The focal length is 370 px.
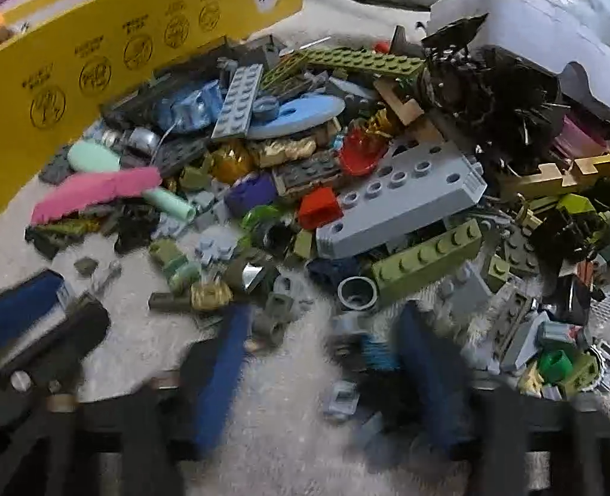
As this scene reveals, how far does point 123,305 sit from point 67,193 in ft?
0.226

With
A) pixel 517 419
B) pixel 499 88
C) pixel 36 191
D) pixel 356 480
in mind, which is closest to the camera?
pixel 517 419

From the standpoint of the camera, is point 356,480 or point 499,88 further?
point 499,88

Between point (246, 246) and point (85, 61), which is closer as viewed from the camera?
point (246, 246)

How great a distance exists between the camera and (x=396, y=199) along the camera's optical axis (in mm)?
126

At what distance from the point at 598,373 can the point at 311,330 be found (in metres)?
0.103

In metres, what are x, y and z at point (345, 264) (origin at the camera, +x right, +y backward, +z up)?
(0.014, -0.127, -0.006)

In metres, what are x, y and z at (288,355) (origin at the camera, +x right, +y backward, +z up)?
(-0.005, -0.115, -0.035)

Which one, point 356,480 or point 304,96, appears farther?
point 304,96

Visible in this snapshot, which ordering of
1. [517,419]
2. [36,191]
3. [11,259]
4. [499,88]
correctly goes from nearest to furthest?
[517,419] → [499,88] → [11,259] → [36,191]

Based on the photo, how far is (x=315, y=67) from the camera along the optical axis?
187 millimetres

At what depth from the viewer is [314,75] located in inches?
7.13

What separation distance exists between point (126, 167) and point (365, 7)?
13.62 inches

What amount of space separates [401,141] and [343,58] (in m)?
0.066

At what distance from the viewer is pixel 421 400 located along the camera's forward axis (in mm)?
87

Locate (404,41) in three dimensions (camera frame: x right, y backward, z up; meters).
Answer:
(0.071, -0.227, 0.148)

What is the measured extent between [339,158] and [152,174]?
0.263 feet

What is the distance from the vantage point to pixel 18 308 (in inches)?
4.47

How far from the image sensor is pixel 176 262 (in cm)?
13.2

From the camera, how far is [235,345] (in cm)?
10.0

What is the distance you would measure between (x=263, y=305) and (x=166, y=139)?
106 millimetres

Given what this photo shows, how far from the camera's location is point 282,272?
127 mm

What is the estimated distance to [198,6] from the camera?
238 millimetres
